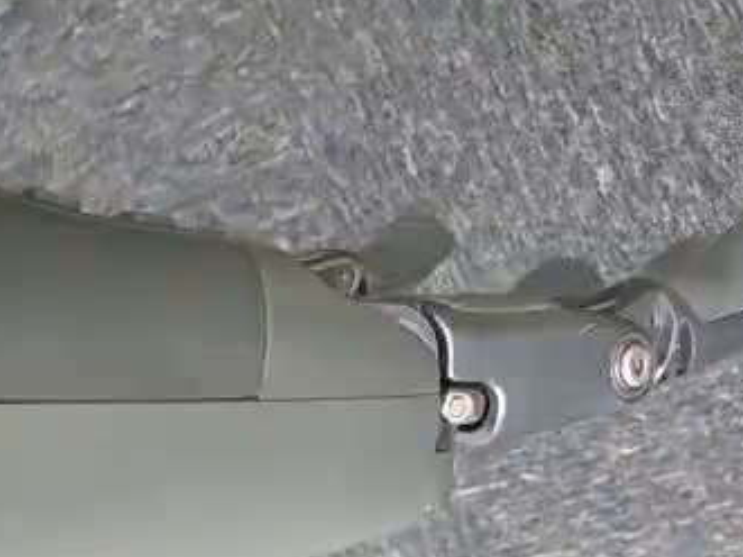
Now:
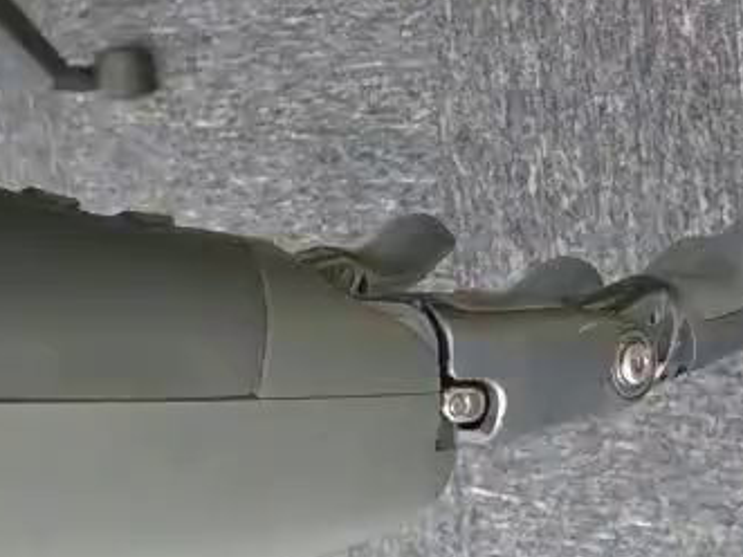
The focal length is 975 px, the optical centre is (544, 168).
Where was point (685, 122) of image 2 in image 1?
[531, 47]
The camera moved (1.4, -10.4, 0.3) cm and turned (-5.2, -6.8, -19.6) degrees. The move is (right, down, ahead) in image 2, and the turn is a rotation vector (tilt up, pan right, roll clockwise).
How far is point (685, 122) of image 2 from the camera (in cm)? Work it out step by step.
Same point in image 1: (531, 47)
Lens distortion: small
Corrected for the turn = (531, 47) rotated by (5.2, 6.8, 19.6) degrees = (703, -21)
Disparity in y = -21 - 122 = -143 px
Pixels from centre = -21 - 168 = -189 px
Depth = (focal length * move down - pixels from centre * move ahead) / disparity = (975 * (-10.4) - (-189) * 0.3) / (-143) = (-10140 - (-56.7)) / (-143) = -10083.3 / (-143) = 70.5 cm
